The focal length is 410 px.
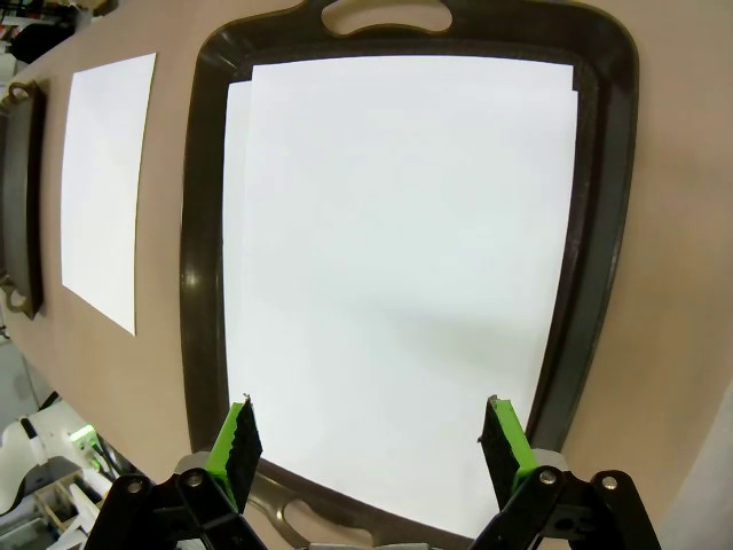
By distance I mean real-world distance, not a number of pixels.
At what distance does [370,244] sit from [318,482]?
0.658 ft

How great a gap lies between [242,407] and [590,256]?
178 millimetres

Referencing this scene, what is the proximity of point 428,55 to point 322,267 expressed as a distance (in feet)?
0.493

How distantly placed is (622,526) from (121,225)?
1.500 feet

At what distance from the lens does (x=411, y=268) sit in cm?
24.4

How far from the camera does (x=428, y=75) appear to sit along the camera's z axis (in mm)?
216

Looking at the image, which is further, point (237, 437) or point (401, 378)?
point (401, 378)

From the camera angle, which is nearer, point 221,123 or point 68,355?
point 221,123

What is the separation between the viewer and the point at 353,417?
28.4 cm

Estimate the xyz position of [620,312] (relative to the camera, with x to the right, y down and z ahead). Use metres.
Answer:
(0.137, 0.013, 0.197)

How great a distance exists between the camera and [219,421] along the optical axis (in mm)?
345

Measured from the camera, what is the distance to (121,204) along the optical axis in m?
0.372

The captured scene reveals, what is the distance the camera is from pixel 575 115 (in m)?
0.186

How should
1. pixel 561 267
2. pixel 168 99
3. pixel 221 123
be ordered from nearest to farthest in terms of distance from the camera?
pixel 561 267 < pixel 221 123 < pixel 168 99

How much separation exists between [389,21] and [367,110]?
0.060 m

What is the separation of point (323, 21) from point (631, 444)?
0.326m

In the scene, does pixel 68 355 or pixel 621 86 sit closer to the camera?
pixel 621 86

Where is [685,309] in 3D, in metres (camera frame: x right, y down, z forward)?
(0.172, 0.012, 0.179)

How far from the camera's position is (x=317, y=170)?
0.260 m

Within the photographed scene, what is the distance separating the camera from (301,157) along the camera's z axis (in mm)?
263

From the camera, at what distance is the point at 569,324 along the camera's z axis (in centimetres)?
20.6

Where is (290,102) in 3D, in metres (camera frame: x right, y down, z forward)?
(-0.053, -0.125, 0.257)

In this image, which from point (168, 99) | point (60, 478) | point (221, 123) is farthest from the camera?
point (60, 478)
